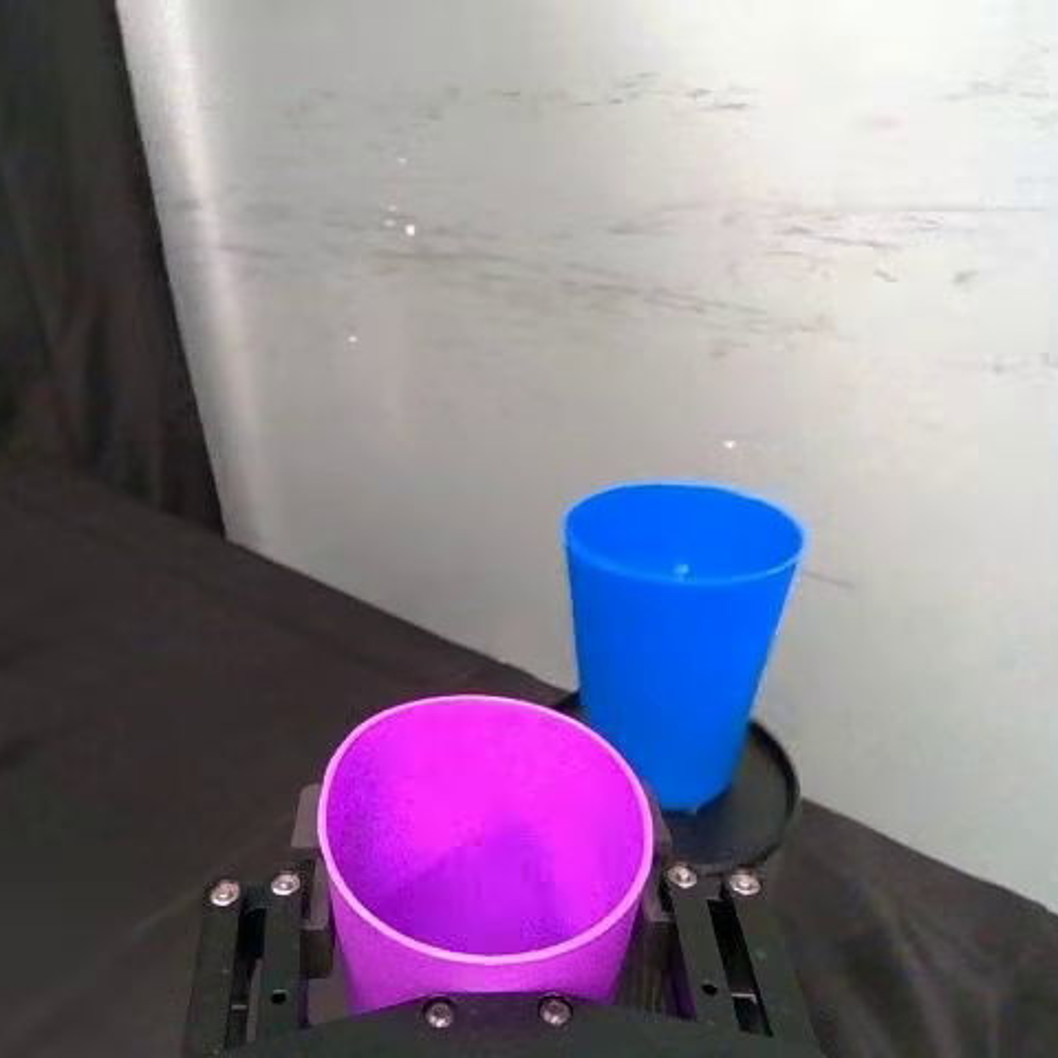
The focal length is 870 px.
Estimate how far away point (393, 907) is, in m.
0.164
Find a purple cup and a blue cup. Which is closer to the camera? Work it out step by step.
Purple cup: pixel (486, 827), depth ≈ 16.4 cm
Blue cup: pixel (671, 671), depth ≈ 22.3 cm
Depths: 16.4 < 22.3
Answer: purple cup
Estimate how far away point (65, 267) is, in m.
0.866
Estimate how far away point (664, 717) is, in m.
0.232
